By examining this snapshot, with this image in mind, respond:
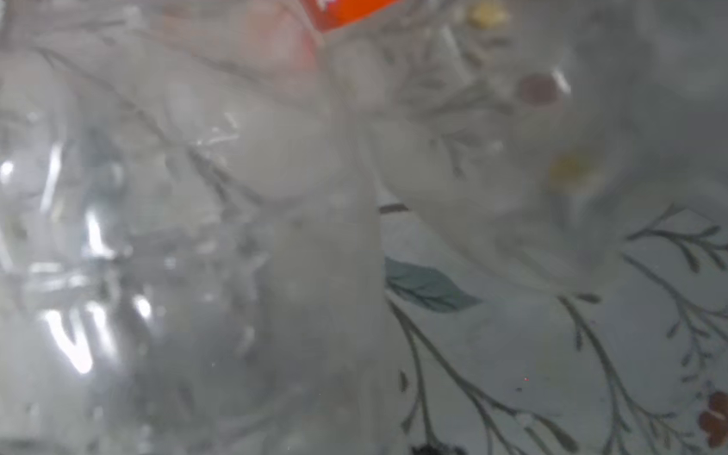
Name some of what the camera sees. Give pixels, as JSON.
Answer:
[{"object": "clear white-capped bottle", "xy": [161, 271]}]

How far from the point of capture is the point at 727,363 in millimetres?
169

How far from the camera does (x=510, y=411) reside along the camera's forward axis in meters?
0.152

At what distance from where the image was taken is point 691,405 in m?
0.169

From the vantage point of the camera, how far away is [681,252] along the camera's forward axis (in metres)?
0.157

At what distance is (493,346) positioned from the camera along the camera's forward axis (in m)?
0.146

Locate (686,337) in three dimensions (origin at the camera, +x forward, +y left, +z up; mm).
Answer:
(163, -71, -22)

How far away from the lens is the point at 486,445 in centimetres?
15.2

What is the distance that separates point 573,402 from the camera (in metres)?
0.157

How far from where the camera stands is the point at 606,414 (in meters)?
0.161

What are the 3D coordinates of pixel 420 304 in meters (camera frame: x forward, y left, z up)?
(0.138, -0.010, -0.015)
